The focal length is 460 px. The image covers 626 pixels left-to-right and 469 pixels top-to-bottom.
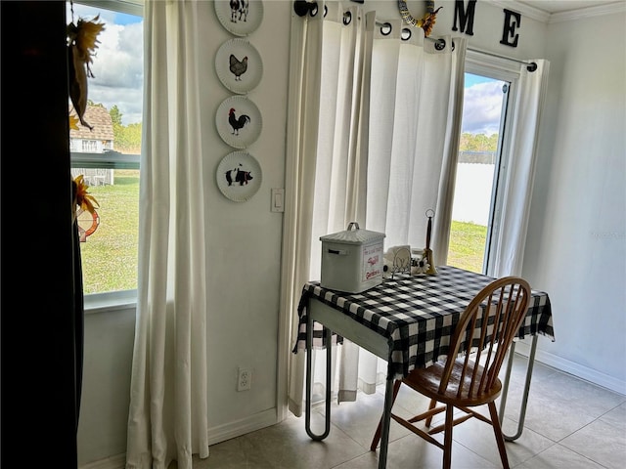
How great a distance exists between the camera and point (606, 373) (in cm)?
305

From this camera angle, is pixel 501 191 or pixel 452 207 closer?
pixel 452 207

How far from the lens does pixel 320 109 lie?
2.22 metres

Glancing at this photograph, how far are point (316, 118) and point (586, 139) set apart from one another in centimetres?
205

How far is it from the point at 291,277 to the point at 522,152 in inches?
77.3

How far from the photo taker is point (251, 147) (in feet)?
6.88

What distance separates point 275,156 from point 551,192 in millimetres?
2199

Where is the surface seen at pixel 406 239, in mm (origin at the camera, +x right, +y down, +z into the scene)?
(536, 31, 2635)

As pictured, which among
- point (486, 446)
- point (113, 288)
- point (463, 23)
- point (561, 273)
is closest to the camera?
point (113, 288)

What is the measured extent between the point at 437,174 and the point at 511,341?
114cm

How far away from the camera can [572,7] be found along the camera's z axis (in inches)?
119

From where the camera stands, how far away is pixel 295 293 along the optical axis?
2.30 meters

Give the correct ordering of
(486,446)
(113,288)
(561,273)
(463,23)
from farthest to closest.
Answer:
1. (561,273)
2. (463,23)
3. (486,446)
4. (113,288)

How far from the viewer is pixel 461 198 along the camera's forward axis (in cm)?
317

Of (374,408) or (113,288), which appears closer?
(113,288)

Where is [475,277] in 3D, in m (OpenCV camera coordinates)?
(0.81, 0.22, 2.29)

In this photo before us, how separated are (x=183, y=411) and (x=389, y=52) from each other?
77.4 inches

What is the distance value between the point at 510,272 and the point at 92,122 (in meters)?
2.82

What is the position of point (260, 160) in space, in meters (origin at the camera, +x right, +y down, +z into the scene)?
(-0.24, -0.34, 2.13)

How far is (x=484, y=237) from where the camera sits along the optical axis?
337cm

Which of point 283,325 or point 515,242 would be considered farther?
point 515,242

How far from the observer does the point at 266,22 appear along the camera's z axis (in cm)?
204

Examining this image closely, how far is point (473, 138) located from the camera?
3.13 meters
